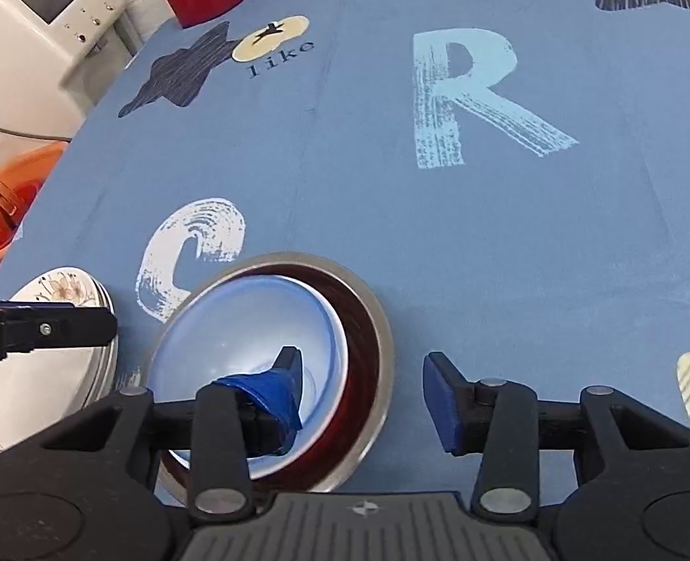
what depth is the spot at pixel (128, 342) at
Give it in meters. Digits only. 0.349
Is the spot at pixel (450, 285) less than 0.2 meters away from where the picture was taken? No
